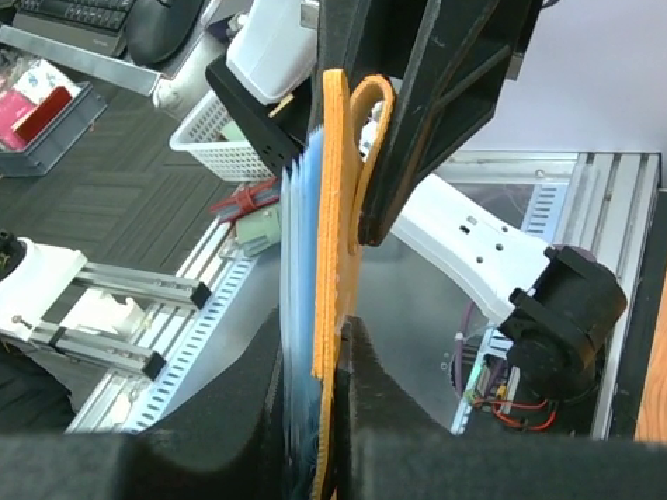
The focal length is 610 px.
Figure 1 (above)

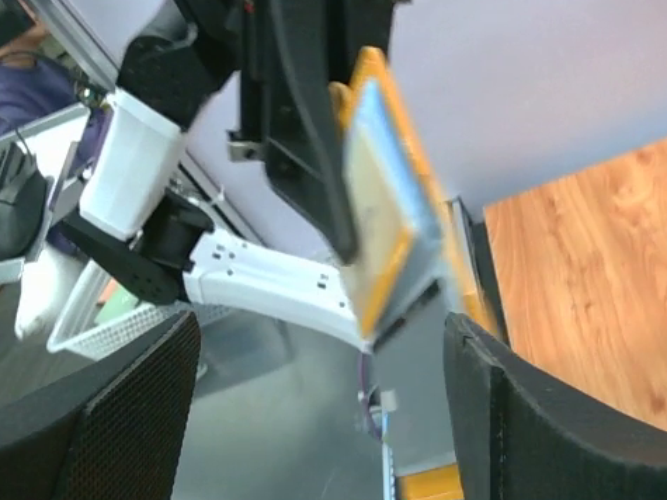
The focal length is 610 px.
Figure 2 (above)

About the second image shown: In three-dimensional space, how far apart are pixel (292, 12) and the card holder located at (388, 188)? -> 3.6 inches
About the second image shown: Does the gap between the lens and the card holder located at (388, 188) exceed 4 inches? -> yes
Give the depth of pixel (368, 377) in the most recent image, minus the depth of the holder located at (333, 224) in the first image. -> 23.6 inches
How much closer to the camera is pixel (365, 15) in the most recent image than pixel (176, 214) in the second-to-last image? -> 89.0 inches
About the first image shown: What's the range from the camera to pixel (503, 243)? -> 18.3 inches
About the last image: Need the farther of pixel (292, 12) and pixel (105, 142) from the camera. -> pixel (105, 142)
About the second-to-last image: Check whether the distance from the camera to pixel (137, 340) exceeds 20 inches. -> yes
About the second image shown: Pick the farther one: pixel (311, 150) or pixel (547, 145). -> pixel (547, 145)
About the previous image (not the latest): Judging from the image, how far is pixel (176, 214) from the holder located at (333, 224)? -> 98.5 inches
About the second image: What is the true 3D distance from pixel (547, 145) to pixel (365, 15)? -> 23.1 inches
